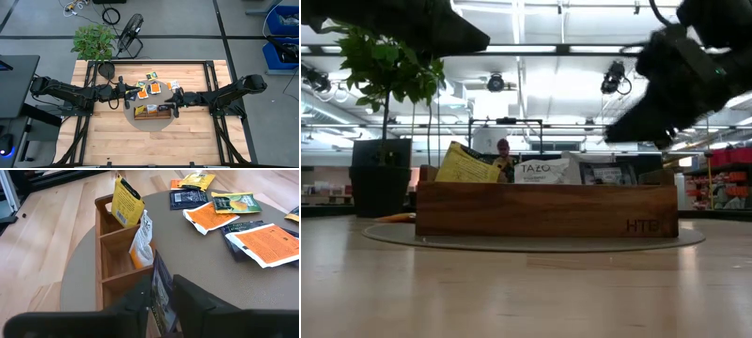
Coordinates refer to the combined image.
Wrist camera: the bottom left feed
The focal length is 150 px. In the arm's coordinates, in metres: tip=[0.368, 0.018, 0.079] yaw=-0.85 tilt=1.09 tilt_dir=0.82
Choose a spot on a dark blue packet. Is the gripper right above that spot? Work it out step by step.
Dark blue packet: at (162, 292)
Going straight down, the gripper lands at: (164, 287)
Error right in the image ≈ -0.003 m
Error up in the image ≈ -0.002 m
Image right, in the arm's axes = (cos(yaw), sin(yaw)) = (cos(-0.85), sin(-0.85)) = (0.660, -0.751)
Image up, in the arm's axes = (-sin(yaw), cos(yaw)) = (0.751, 0.660)
Move = error right · image right + error up · image up = -0.003 · (0.660, -0.751) + (-0.002) · (0.751, 0.660) = (-0.003, 0.001) m
New position = tip + move = (0.368, 0.018) + (-0.003, 0.001) = (0.365, 0.019) m
Distance to move = √((-0.003)² + 0.001²) = 0.003 m
Lined up (within 0.02 m)? 0.003 < 0.02, so yes
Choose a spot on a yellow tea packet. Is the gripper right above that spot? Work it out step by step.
Yellow tea packet: at (126, 200)
Going straight down, the gripper lands at: (164, 287)
Error right in the image ≈ -0.047 m
Error up in the image ≈ 0.156 m
Image right, in the arm's axes = (cos(yaw), sin(yaw)) = (cos(-0.85), sin(-0.85)) = (0.660, -0.751)
Image up, in the arm's axes = (-sin(yaw), cos(yaw)) = (0.751, 0.660)
Move = error right · image right + error up · image up = -0.047 · (0.660, -0.751) + 0.156 · (0.751, 0.660) = (0.086, 0.138) m
New position = tip + move = (0.368, 0.018) + (0.086, 0.138) = (0.454, 0.156) m
Distance to move = √(0.086² + 0.138²) = 0.163 m
Lined up (within 0.02 m)? 0.163 ≥ 0.02, so no
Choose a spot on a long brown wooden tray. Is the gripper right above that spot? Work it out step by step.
Long brown wooden tray: at (105, 240)
Going straight down, the gripper lands at: (164, 287)
Error right in the image ≈ -0.083 m
Error up in the image ≈ 0.104 m
Image right, in the arm's axes = (cos(yaw), sin(yaw)) = (cos(-0.85), sin(-0.85)) = (0.660, -0.751)
Image up, in the arm's axes = (-sin(yaw), cos(yaw)) = (0.751, 0.660)
Move = error right · image right + error up · image up = -0.083 · (0.660, -0.751) + 0.104 · (0.751, 0.660) = (0.023, 0.131) m
New position = tip + move = (0.368, 0.018) + (0.023, 0.131) = (0.391, 0.149) m
Distance to move = √(0.023² + 0.131²) = 0.133 m
Lined up (within 0.02 m)? 0.133 ≥ 0.02, so no
